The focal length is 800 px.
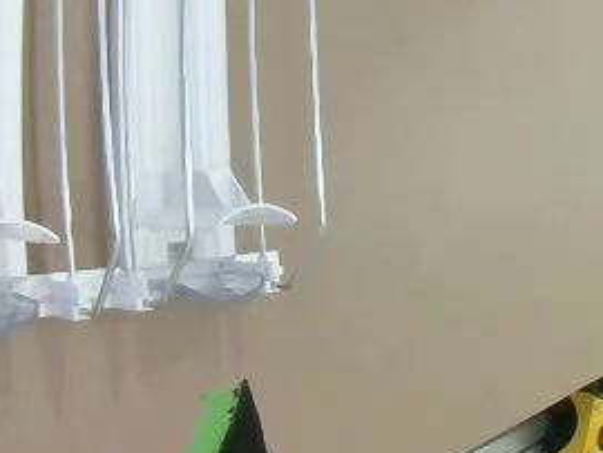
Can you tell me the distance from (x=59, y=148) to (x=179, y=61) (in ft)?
0.264

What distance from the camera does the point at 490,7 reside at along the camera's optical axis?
0.590 meters

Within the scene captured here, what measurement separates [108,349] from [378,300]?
0.615 ft

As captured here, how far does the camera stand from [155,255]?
0.400m

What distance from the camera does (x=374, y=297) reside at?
19.91 inches

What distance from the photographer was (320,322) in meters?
0.478

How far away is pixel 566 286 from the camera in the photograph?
647 mm

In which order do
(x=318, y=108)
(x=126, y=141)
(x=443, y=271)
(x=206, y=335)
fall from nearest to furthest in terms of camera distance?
1. (x=126, y=141)
2. (x=206, y=335)
3. (x=318, y=108)
4. (x=443, y=271)

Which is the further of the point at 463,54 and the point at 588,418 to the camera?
the point at 588,418

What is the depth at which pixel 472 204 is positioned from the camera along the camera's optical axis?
56.9 cm

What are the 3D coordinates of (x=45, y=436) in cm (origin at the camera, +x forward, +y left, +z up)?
(36.9, 12.5, -10.0)

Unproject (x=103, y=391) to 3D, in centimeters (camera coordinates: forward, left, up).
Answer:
(39.0, 10.0, -8.2)

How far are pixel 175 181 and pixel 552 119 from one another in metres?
0.364

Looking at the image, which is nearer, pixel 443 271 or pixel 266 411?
pixel 266 411

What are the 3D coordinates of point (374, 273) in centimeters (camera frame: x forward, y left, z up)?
(50.6, -4.5, -3.0)

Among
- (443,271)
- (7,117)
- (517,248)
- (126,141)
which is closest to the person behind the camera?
(7,117)

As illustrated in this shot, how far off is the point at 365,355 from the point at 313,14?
0.213 metres

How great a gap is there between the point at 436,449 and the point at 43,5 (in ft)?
1.246

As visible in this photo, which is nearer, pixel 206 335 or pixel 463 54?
pixel 206 335

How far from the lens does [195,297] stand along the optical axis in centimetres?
42.0

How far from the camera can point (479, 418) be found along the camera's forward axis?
1.877ft

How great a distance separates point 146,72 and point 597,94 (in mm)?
454

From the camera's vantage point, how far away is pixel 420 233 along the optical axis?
53.4cm
